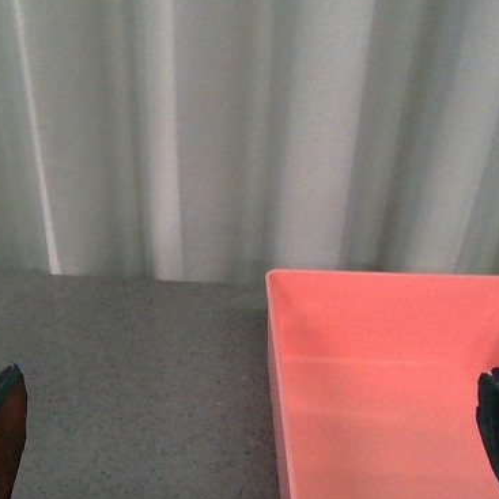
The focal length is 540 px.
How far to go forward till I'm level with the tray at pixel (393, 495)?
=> That'd be 192mm.
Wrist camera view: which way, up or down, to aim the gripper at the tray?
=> Needs to go down.
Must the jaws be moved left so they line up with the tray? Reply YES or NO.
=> NO.
